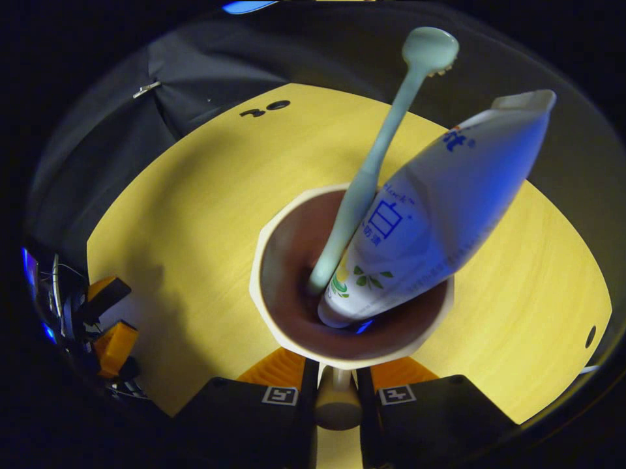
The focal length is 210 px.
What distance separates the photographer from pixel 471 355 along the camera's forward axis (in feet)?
0.394

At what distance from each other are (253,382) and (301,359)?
0.102 ft

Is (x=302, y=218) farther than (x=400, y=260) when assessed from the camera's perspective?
Yes

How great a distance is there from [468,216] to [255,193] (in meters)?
0.258

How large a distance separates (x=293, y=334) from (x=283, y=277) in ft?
0.096

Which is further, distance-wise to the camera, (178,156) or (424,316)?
(178,156)

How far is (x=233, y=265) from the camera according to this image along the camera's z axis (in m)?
0.220

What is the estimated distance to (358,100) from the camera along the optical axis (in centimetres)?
33.8

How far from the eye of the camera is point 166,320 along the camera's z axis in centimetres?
20.4

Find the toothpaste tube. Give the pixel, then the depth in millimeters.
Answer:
[437,215], 46 millimeters

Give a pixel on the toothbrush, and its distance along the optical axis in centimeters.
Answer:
[372,163], 6.8 centimeters

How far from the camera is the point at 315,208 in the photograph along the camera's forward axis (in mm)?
86

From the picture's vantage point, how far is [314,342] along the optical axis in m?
0.072

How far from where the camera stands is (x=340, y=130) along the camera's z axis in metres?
0.295

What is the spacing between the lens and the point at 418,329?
64mm

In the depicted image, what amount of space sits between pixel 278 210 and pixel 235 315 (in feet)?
0.464

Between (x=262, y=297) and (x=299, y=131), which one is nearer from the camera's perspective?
(x=262, y=297)

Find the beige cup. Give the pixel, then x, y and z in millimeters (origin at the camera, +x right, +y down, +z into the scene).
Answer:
(281, 260), at (-14, 13, 87)

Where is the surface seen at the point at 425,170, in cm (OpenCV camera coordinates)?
(2.8, -1.9, 4.6)

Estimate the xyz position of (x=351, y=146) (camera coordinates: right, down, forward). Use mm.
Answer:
(52, -142, 270)
